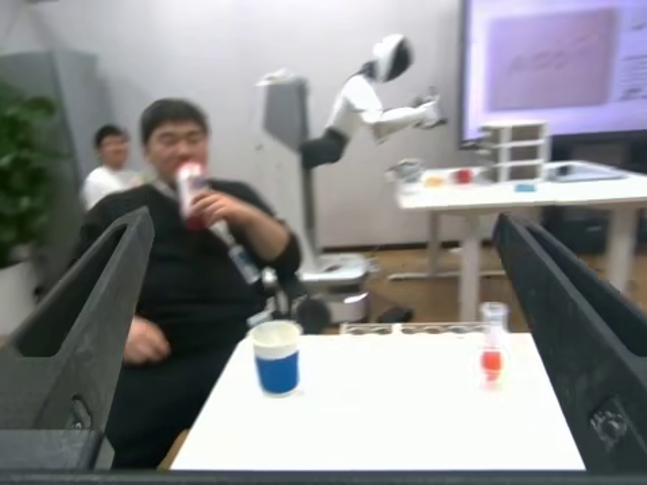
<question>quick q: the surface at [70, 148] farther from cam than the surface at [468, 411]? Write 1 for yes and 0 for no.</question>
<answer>1</answer>
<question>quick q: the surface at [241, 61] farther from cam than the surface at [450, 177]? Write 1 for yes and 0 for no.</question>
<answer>1</answer>
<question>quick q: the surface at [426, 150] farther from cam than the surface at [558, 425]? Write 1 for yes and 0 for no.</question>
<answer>1</answer>
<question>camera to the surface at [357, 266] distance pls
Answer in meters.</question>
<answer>2.46 metres.</answer>
